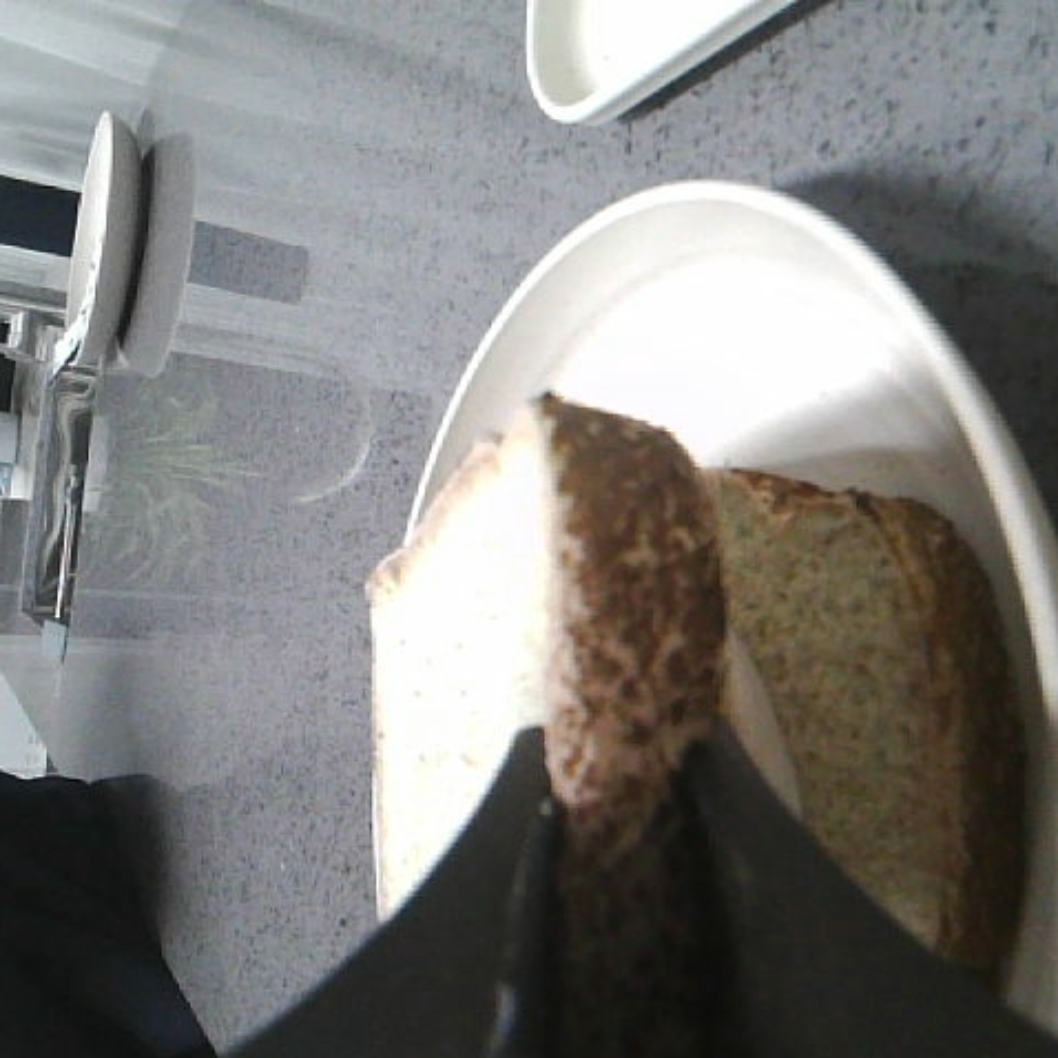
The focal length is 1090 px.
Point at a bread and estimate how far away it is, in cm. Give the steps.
Pixel: (862, 603)
Edges: (784, 735), (1009, 688)
Apparent size = √((1009 − 784)² + (735 − 688)²) = 230 px
Real size ≈ 3.1 cm
Depth = focal length × real size / apparent size = 1090 × 3.1 / 230 = 14.7 cm
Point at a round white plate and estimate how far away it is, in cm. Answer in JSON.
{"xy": [713, 310], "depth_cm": 19.8}
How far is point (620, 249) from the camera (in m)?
0.217
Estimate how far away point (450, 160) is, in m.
0.336
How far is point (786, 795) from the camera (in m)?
0.147
